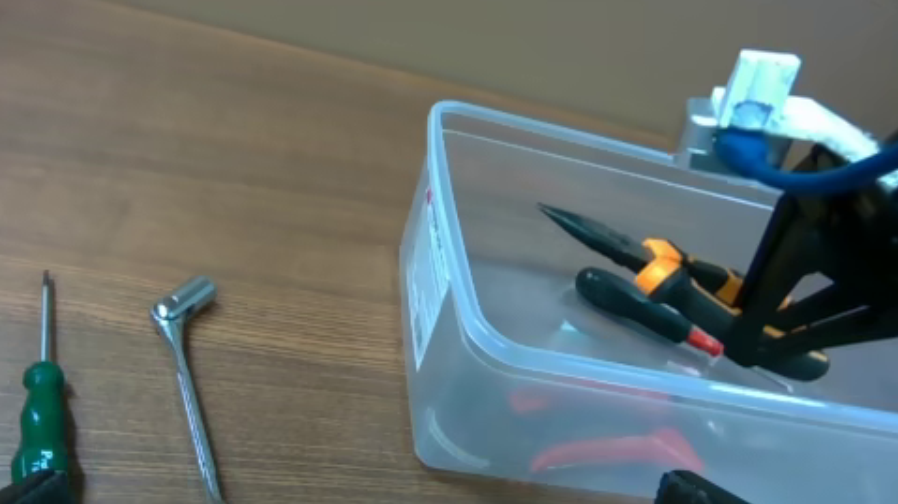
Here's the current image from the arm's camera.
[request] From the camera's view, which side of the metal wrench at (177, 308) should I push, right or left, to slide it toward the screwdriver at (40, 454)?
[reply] right
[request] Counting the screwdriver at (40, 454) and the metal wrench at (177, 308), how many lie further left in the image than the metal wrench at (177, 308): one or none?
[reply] one
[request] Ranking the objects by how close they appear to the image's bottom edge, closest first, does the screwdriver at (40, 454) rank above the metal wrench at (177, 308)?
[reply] yes
